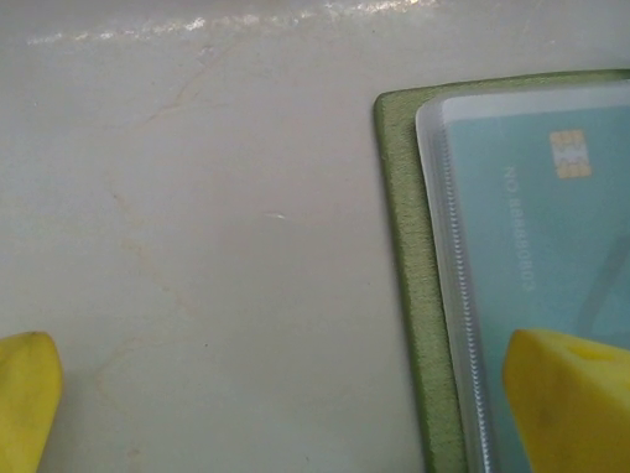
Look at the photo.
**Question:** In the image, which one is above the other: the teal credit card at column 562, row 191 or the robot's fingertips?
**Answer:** the teal credit card at column 562, row 191

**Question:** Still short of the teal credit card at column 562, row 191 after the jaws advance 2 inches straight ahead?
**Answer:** no

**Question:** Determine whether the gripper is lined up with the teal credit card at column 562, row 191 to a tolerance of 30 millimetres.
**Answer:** no

